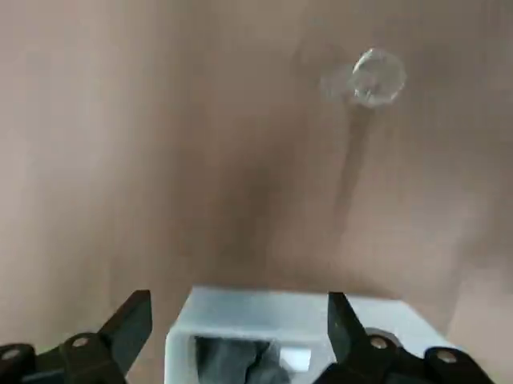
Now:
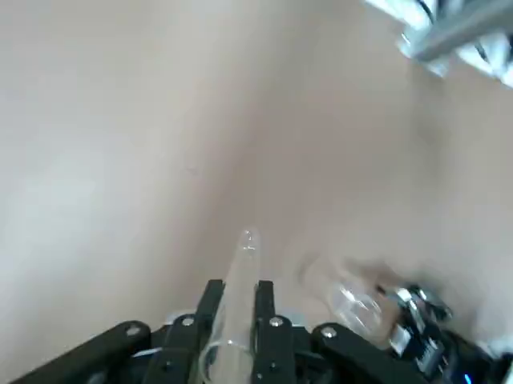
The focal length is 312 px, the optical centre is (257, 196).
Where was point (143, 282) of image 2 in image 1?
[107, 100]
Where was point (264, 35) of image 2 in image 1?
out of view
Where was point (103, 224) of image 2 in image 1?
[38, 38]
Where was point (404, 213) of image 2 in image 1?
out of view
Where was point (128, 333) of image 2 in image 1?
on the gripper
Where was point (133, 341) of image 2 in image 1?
on the gripper
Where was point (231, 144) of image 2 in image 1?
out of view
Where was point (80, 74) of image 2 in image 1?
out of view
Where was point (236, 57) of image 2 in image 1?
out of view
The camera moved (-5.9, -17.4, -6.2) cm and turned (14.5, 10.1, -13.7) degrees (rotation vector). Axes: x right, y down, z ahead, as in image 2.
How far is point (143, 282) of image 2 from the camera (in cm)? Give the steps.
In image 1: (107, 100)
Lens distortion: small
With the camera's turn undone = (107, 100) rotated by (-14.5, -10.1, 13.7) degrees = (65, 136)
Disparity in y = 136 - 282 = -146 px
Pixels from centre = 136 - 196 = -60 px
Depth = (focal length * move down - pixels from centre * move ahead) / disparity = (312 * (-17.4) - (-60) * (-6.2)) / (-146) = (-5428.8 - 372) / (-146) = -5800.8 / (-146) = 39.7 cm
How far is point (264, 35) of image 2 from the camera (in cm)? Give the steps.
In image 1: out of view, so can't triangulate
Depth: about 39.0 cm
